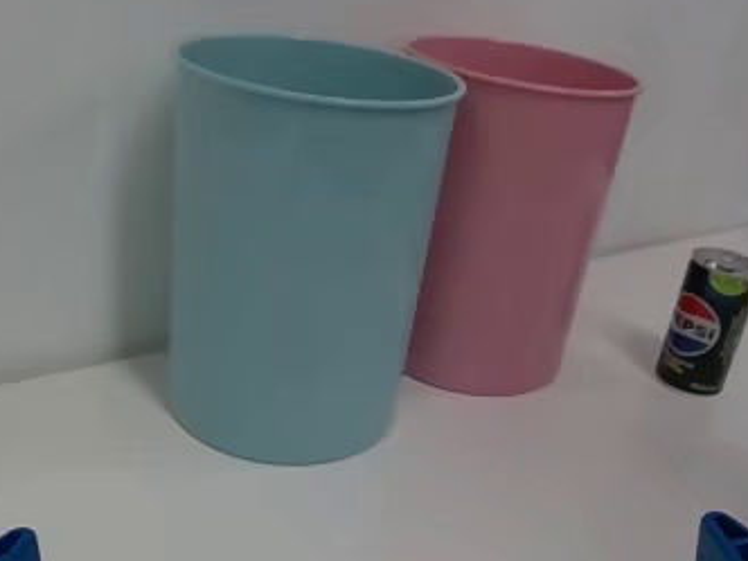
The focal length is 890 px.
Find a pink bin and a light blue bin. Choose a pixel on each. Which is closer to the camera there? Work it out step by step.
Pink bin: pixel (528, 170), depth ≈ 54.9 cm
Light blue bin: pixel (303, 215), depth ≈ 44.7 cm
Compare the depths: 44.7 < 54.9
Closer: light blue bin
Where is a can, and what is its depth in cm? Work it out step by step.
Position in the image: (713, 305)
Edge pixels: (685, 391), (731, 252)
Apparent size = √((731 − 685)² + (391 − 252)²) = 146 px
True size ≈ 10.9 cm
Depth = focal length × true size ÷ apparent size = 890 × 10.9 ÷ 146 = 66.4 cm
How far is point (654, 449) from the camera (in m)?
0.58
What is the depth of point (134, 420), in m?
0.54
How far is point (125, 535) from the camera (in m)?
0.44
